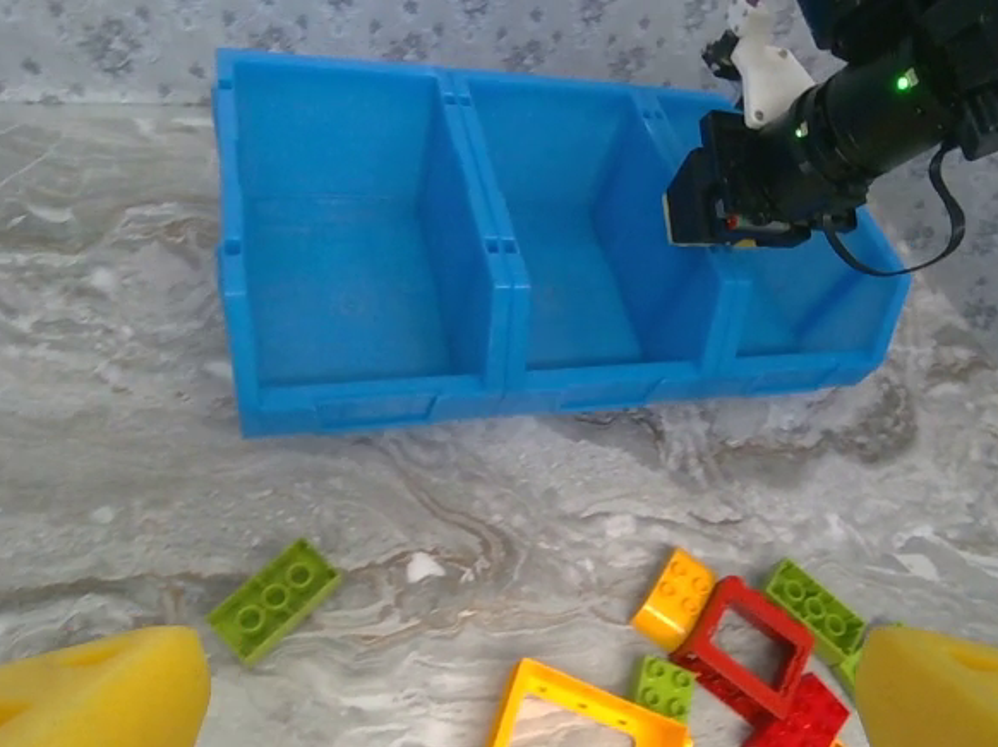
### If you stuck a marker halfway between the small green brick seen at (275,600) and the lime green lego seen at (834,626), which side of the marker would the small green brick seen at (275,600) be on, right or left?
Left

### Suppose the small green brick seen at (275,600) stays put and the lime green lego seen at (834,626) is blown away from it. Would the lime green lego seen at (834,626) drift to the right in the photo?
Yes

